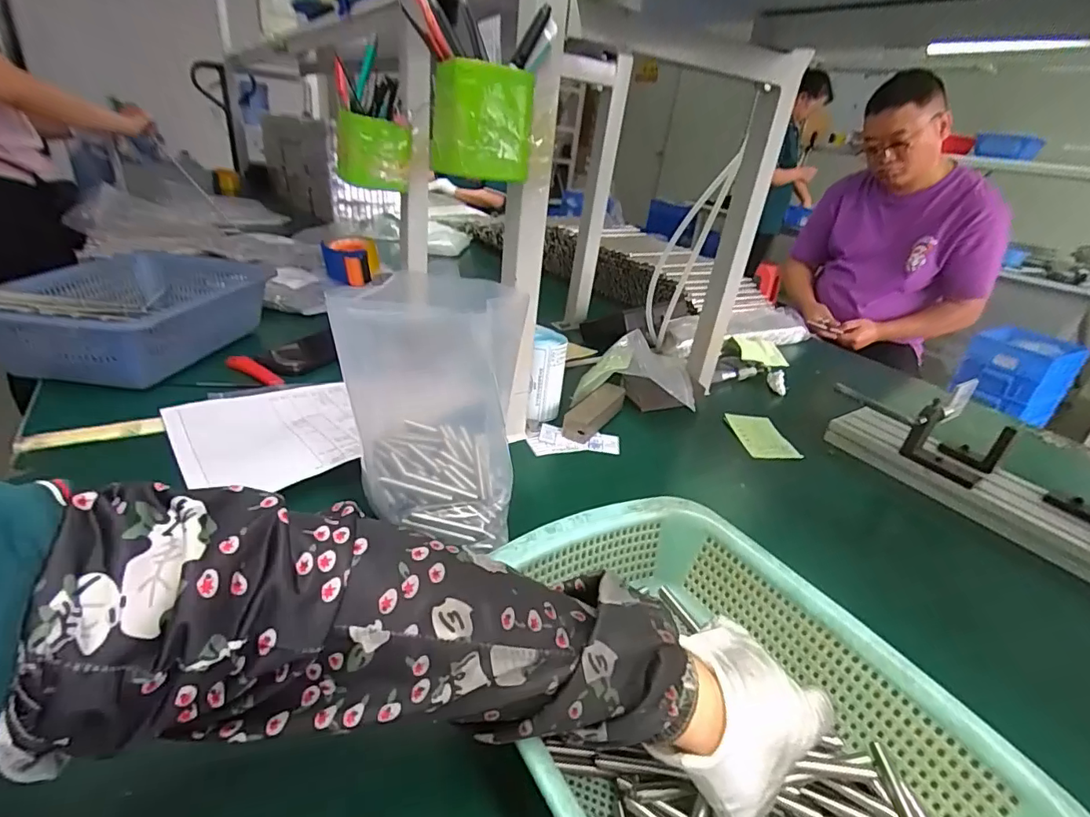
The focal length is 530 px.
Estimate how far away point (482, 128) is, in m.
0.403
